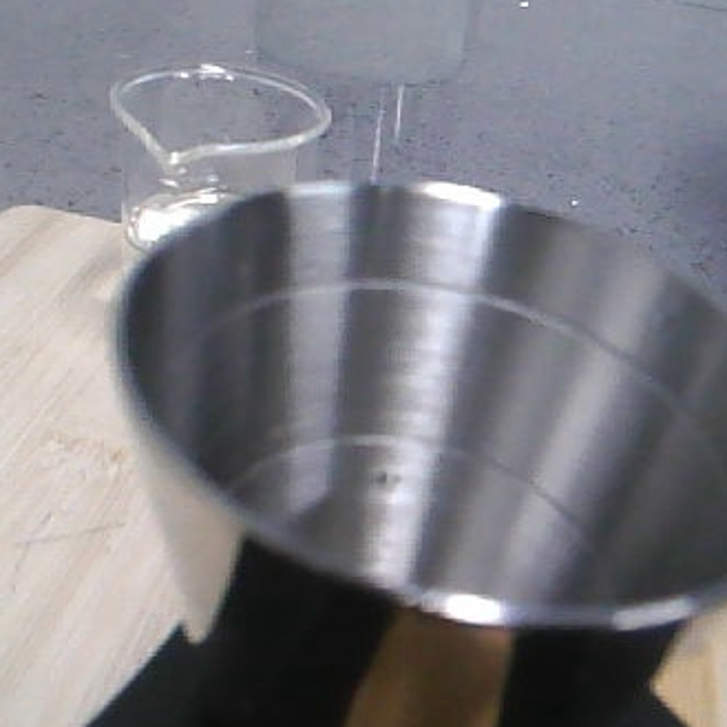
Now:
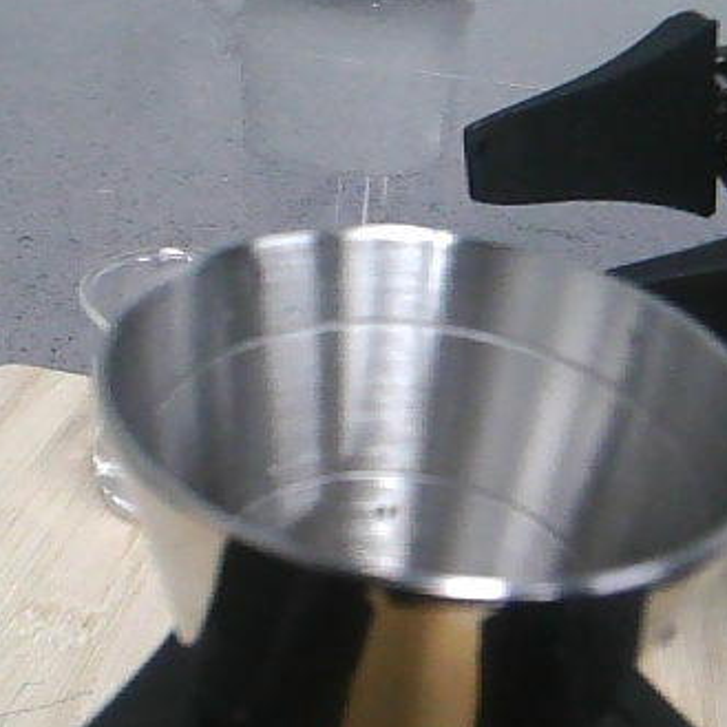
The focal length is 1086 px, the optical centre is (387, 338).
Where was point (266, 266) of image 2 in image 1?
moved
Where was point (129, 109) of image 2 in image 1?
out of view
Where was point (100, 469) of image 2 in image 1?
hidden
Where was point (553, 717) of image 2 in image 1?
on the gripper
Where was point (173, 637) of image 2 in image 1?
on the gripper
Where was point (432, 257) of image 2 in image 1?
moved
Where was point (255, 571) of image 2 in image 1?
on the gripper
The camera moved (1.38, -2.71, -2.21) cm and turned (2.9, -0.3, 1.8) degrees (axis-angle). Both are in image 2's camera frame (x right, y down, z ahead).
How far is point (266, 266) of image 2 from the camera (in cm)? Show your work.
Match in image 1: it moved, so can't triangulate
Estimated depth: about 9.0 cm
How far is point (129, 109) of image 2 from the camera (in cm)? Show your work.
Match in image 1: out of view, so can't triangulate
Estimated depth: about 62.6 cm
